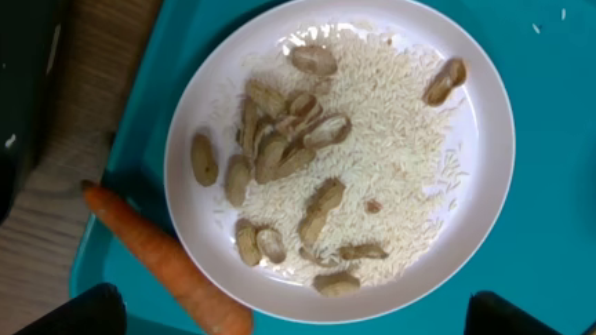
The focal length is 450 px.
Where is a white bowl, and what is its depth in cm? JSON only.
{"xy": [287, 301], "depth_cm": 26.2}
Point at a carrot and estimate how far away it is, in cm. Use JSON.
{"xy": [222, 316], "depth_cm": 24.5}
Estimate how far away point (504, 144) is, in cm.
24.2
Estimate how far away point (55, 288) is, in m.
0.26
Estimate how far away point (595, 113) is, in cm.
26.4
